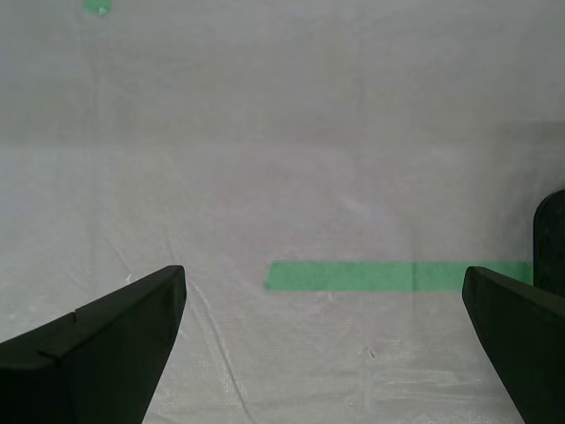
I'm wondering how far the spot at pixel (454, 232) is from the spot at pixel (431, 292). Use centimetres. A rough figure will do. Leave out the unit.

4

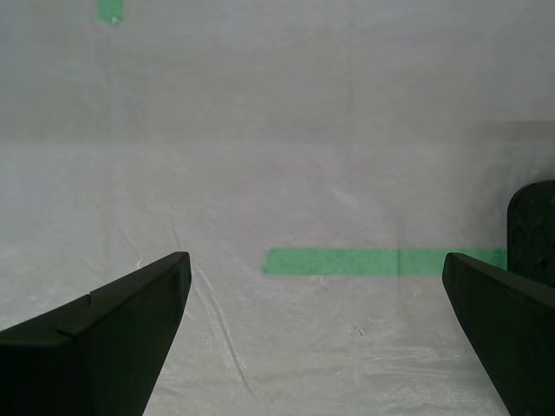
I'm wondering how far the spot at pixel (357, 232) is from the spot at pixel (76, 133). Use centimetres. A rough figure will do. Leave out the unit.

21

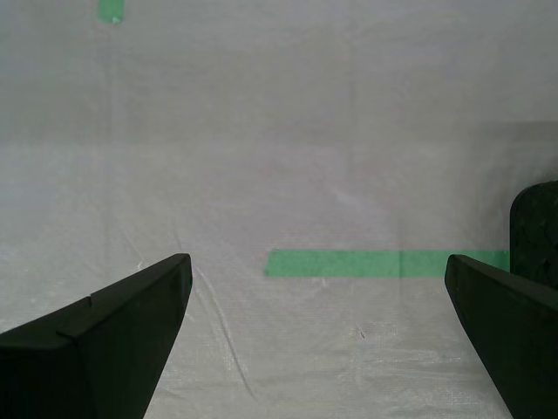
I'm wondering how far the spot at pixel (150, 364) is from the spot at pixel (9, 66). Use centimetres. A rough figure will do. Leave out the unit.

27

